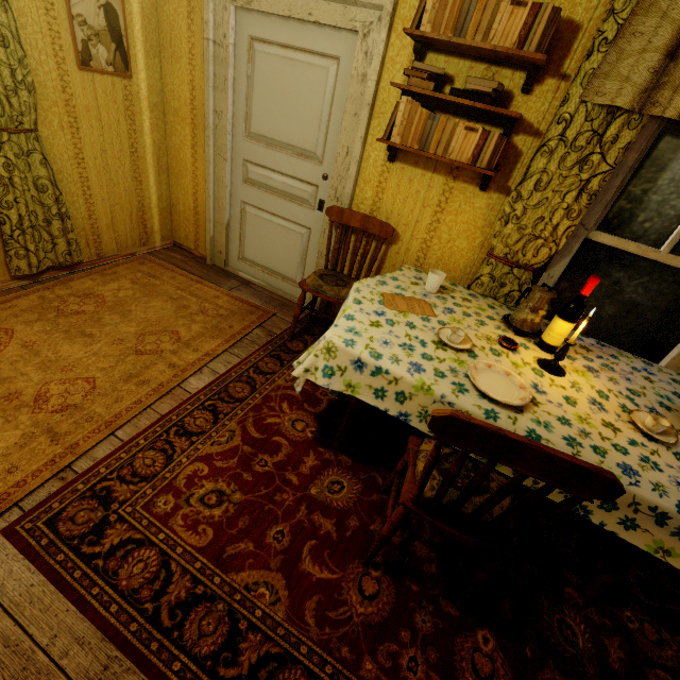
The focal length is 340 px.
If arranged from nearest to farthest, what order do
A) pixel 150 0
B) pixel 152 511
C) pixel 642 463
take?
pixel 642 463 → pixel 152 511 → pixel 150 0

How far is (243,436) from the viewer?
6.88ft

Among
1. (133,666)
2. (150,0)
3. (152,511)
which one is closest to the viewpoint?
(133,666)

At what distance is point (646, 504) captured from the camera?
1.29 meters

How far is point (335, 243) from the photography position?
294 centimetres

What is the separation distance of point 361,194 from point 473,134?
932 mm

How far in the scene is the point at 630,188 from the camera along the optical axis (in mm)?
2020

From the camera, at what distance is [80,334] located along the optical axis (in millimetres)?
2482

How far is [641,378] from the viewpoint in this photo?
6.44ft

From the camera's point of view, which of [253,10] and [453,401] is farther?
[253,10]

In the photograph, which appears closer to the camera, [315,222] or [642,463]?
[642,463]

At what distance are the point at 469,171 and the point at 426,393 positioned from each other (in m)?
1.66

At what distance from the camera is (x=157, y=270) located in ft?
11.2

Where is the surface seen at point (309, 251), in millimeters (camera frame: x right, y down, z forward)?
(-286, -839, 3217)

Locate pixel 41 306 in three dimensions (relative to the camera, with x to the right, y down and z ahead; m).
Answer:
(-2.30, -0.26, 2.63)

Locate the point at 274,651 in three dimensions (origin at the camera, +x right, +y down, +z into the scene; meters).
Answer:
(-0.26, 1.23, 1.34)

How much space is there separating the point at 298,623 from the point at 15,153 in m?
3.35

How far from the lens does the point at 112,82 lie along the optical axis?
9.02 feet

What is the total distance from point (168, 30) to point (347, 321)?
309cm

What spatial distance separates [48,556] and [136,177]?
10.3ft

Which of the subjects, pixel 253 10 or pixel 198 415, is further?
pixel 253 10

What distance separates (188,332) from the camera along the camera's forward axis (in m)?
2.76

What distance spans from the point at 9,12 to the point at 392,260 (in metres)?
2.87
